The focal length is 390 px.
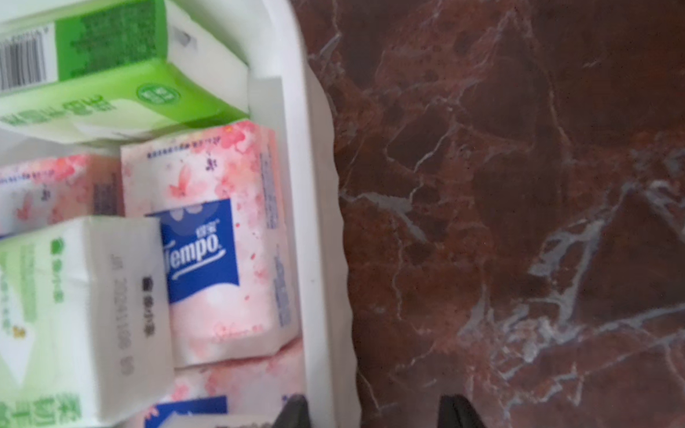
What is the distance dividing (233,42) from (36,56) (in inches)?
2.33

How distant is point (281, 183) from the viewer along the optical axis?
0.14m

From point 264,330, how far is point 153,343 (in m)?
0.03

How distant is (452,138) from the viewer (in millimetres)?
145

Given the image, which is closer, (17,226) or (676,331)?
(676,331)

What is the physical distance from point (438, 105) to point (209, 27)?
8.7cm

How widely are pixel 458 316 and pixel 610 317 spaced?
51 mm

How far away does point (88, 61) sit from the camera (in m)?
0.12

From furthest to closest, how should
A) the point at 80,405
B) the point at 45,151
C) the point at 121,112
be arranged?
the point at 45,151 → the point at 121,112 → the point at 80,405

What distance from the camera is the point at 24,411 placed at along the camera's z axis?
11.8cm

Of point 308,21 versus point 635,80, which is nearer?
point 635,80

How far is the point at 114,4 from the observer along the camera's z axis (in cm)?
12.3

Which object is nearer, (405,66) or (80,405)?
(80,405)

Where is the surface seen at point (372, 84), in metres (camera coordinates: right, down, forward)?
(0.012, -0.049, 0.155)

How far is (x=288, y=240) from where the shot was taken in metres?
0.14

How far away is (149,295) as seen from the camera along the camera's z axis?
12.9cm

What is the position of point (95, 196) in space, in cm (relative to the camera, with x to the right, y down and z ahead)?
(-8.3, -0.6, 14.0)

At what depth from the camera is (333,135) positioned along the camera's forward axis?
15.2 centimetres

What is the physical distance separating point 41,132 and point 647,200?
0.702 feet

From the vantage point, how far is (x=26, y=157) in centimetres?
16.3

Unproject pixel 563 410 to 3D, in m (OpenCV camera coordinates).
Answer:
(0.077, 0.063, 0.133)

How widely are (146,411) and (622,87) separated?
19.3 cm

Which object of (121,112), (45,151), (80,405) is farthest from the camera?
(45,151)
